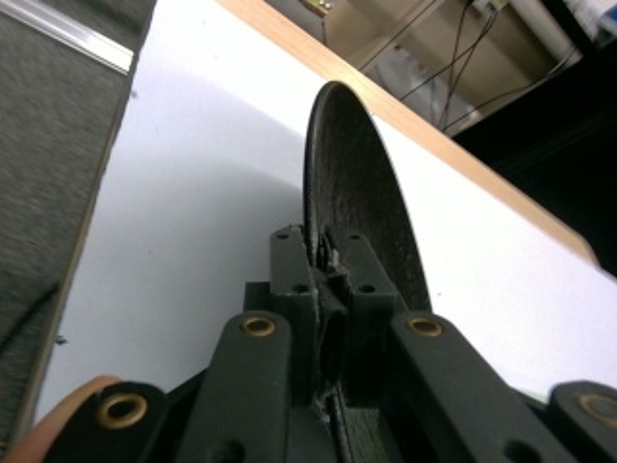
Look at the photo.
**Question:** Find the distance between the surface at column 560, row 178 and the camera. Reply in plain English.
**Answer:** About 133.3 cm from the camera.

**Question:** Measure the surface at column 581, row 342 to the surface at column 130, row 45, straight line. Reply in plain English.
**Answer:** My estimate is 122.7 cm.

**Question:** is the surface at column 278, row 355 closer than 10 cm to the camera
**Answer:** yes

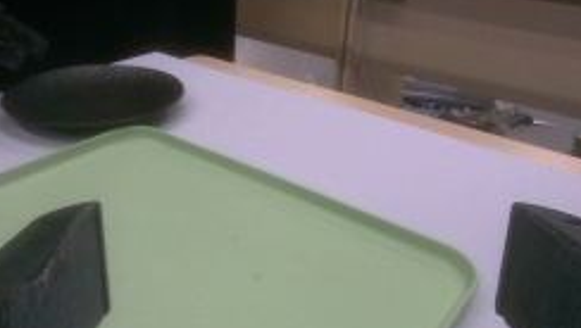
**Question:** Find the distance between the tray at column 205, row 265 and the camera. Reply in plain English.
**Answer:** About 36.3 cm from the camera.

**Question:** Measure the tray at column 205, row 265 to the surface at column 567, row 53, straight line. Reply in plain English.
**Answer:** My estimate is 104.4 cm.

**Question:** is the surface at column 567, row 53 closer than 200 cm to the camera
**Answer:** yes

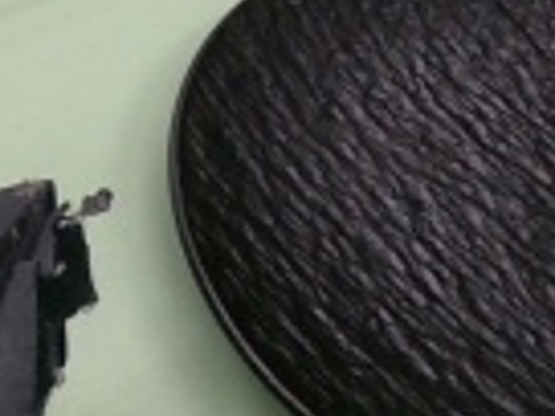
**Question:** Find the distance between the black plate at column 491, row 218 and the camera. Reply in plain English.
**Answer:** About 25.4 cm from the camera.

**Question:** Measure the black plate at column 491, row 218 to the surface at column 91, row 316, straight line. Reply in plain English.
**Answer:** My estimate is 11.5 cm.

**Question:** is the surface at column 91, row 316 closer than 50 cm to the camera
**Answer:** yes

